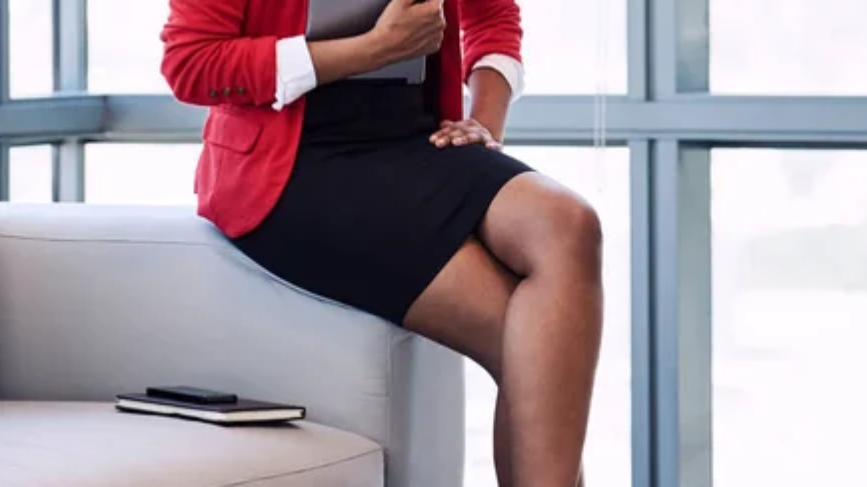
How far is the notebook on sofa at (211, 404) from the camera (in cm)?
485.1
